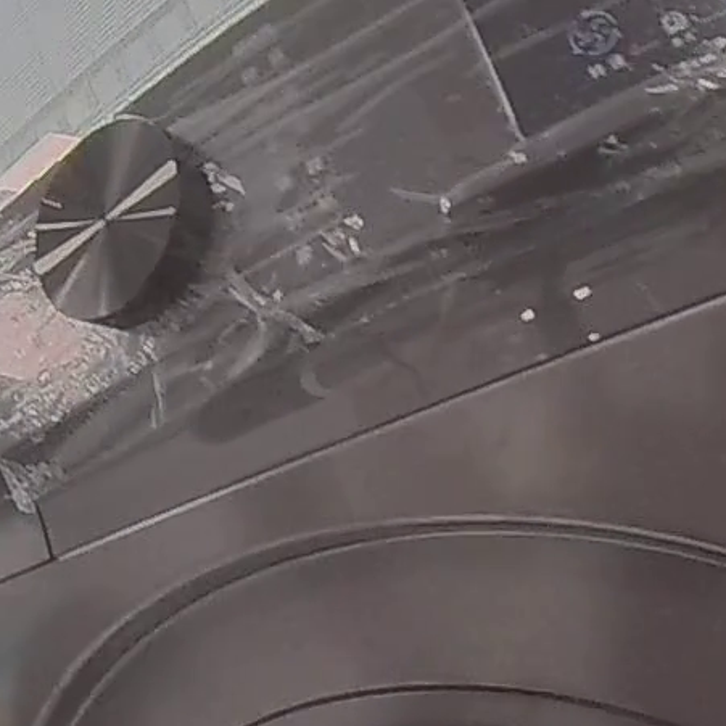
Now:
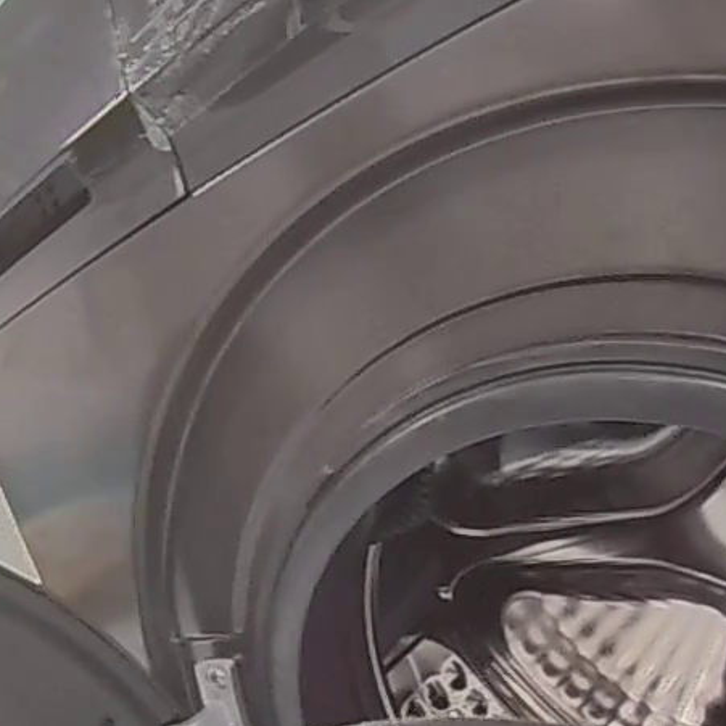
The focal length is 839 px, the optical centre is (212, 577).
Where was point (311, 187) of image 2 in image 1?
[173, 572]
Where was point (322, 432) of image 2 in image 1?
out of view
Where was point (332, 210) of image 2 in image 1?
[193, 595]
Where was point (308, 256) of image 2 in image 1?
[170, 633]
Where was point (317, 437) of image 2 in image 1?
out of view
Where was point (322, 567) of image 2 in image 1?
out of view
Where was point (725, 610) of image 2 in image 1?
out of view
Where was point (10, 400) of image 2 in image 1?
out of view
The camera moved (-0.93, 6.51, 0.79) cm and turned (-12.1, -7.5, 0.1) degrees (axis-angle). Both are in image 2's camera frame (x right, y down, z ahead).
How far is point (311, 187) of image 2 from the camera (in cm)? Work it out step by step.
Same point in image 1: (173, 572)
Lens distortion: too large to triangulate
Depth ≈ 24.5 cm
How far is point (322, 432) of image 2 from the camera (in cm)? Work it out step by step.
Same point in image 1: out of view, so can't triangulate
Depth ≈ 29.3 cm
